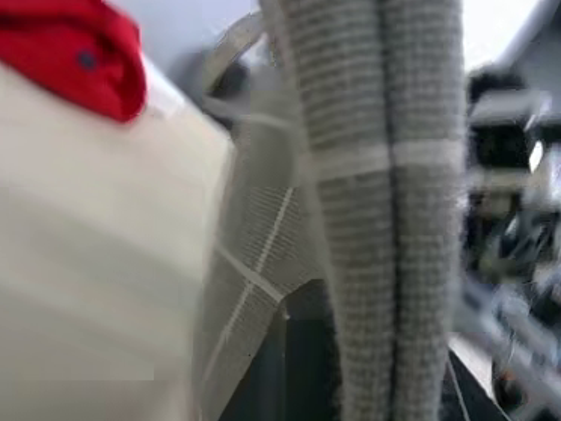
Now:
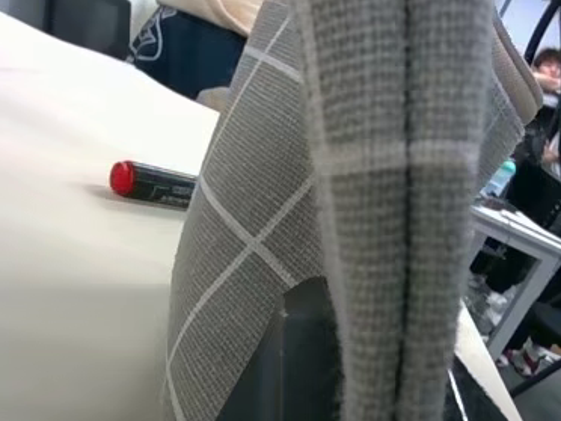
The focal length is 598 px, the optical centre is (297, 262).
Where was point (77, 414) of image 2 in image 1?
out of view
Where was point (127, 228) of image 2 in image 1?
hidden
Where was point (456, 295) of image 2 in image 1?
on the gripper
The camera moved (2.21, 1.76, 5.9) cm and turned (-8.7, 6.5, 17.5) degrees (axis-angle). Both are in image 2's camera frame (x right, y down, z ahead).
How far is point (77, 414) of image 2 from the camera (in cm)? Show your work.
Same point in image 1: out of view, so can't triangulate
Estimated depth ≈ 16.8 cm
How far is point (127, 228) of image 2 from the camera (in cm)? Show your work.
Same point in image 1: hidden, so can't triangulate
Estimated depth ≈ 30.9 cm
